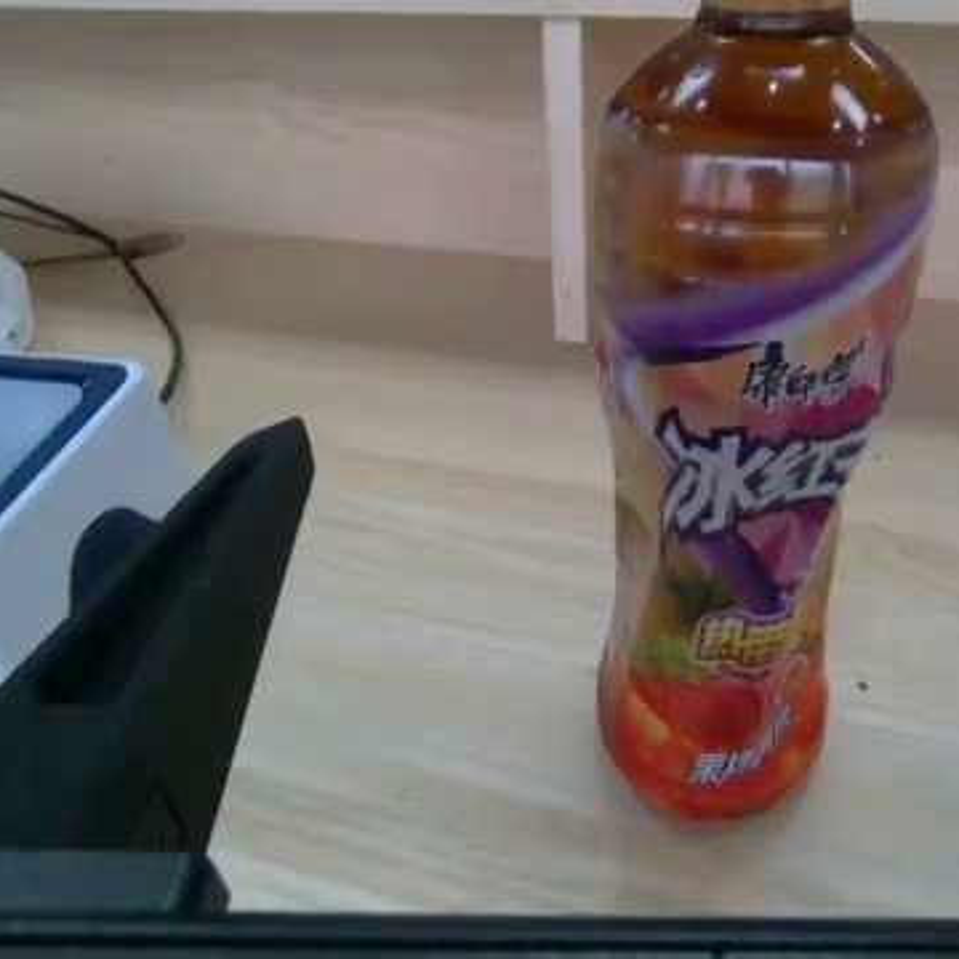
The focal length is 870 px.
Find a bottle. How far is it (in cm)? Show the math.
Location: (749, 400)
Edge pixels: (606, 403), (877, 416)
Size in the image = sqrt((877 - 606)^2 + (416 - 403)^2) = 271 px
True size: about 5.0 cm
Depth = focal length * true size / size in the image = 870 * 5.0 / 271 = 16.1 cm
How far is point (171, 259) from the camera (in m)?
0.565
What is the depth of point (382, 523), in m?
0.330
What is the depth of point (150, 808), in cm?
7.5
